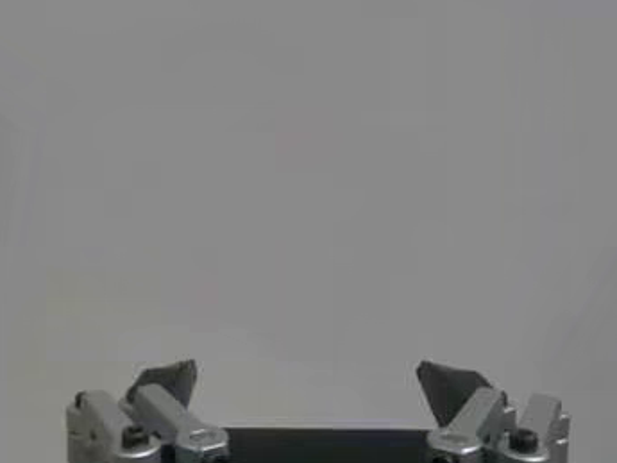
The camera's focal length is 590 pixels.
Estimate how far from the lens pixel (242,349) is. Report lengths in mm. approximately 512 mm
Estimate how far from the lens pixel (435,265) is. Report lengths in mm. approximately 456 mm
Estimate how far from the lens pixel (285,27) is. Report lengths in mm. approximately 469 mm
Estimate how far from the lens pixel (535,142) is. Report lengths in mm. approximately 426 mm
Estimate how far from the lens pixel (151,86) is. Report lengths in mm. approximately 514 mm
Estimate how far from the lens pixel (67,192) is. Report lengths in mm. approximately 561 mm
